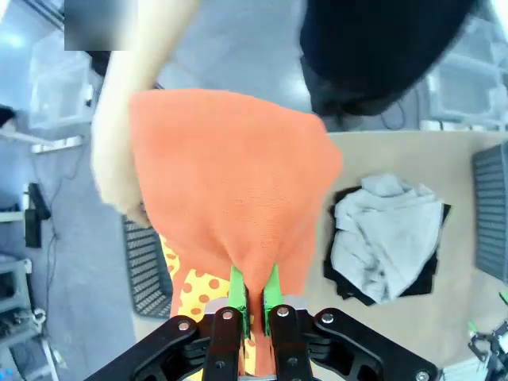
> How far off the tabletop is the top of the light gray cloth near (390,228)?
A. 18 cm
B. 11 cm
B. 11 cm
